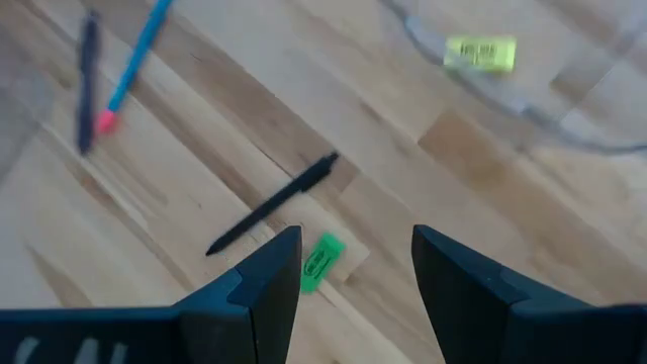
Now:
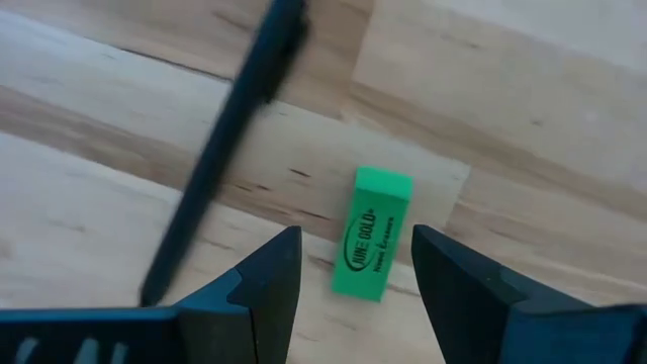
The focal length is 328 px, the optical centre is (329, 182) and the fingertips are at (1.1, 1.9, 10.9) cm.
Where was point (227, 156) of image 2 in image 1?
[277, 205]
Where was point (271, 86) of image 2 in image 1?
[306, 187]
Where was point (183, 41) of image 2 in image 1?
[281, 156]
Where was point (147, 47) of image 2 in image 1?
[265, 150]
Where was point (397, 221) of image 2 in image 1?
[332, 260]
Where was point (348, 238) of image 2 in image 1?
[308, 260]
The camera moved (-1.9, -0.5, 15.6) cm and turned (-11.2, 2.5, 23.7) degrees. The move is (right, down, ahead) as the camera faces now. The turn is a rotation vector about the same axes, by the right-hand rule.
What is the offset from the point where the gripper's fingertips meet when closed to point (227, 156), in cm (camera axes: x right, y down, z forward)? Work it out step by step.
Same point in image 1: (277, 205)
Lens distortion: small
Corrected for the turn = (277, 205) rotated by (11.2, -2.5, -23.7) degrees = (263, 165)
Parallax in x = 263 - 227 = 36 px
Pixels from centre = 263 - 329 = -66 px
Depth = (focal length * move right - pixels from centre * move ahead) / parallax = (328 * (-1.9) - (-66) * 15.6) / 36 = (-623.2 - (-1029.6)) / 36 = 406.4 / 36 = 11.3 cm
Right of the camera = (x - centre x) * depth / focal length = (227 - 329) * 11.3 / 328 = -3.5 cm
Down from the camera = (y - centre y) * depth / focal length = (156 - 182) * 11.3 / 328 = -0.9 cm
Offset = (right, down, depth) - fingertips = (-3.5, -0.9, 11.3) - (1.1, 1.9, 10.9) = (-4.6, -2.8, 0.4) cm
Between the fingers? no
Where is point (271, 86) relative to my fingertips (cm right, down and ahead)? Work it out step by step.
Same point in image 1: (306, 187)
Lens distortion: small
Corrected for the turn = (306, 187) rotated by (11.2, -2.5, -23.7) degrees = (282, 136)
Parallax in y = 136 - 86 = 50 px
Pixels from centre = 136 - 182 = -46 px
Depth = (focal length * move down - pixels from centre * move ahead) / parallax = (328 * (-0.5) - (-46) * 15.6) / 50 = (-164 - (-717.6)) / 50 = 553.6 / 50 = 11.1 cm
Right of the camera = (x - centre x) * depth / focal length = (271 - 329) * 11.1 / 328 = -2.0 cm
Down from the camera = (y - centre y) * depth / focal length = (86 - 182) * 11.1 / 328 = -3.2 cm
Offset = (right, down, depth) - fingertips = (-2.0, -3.2, 11.1) - (1.1, 1.9, 10.9) = (-3.1, -5.1, 0.2) cm
Between the fingers? no
